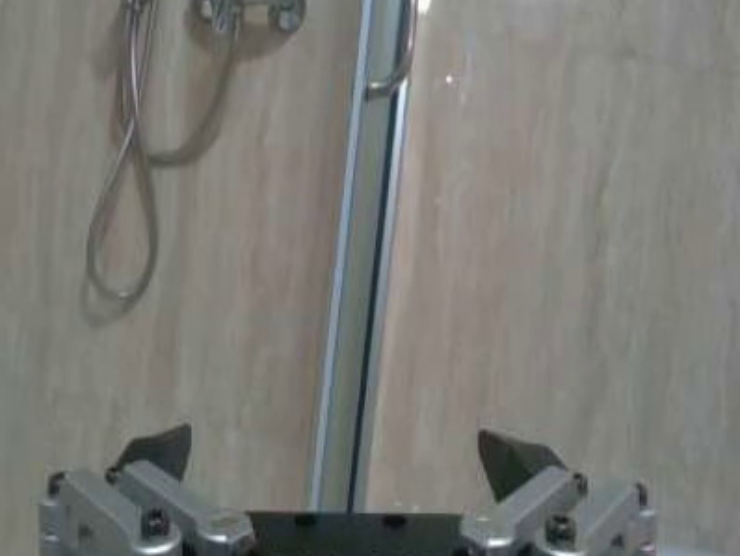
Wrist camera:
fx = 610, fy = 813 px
### How far are the surface at (415, 359) and the surface at (277, 71) from each other? In m, please. No need to be exact.
Approximately 0.46 meters.

### the surface at (687, 376) or the surface at (131, 547) nearer to camera
Pretty sure it's the surface at (131, 547).

### Estimate how far from the lens the surface at (30, 460) is. In m, please. No need to be exact.
That's 1.08 meters.

### Is the surface at (289, 276) less than 0.84 meters away from where the picture was taken? True or false?
false

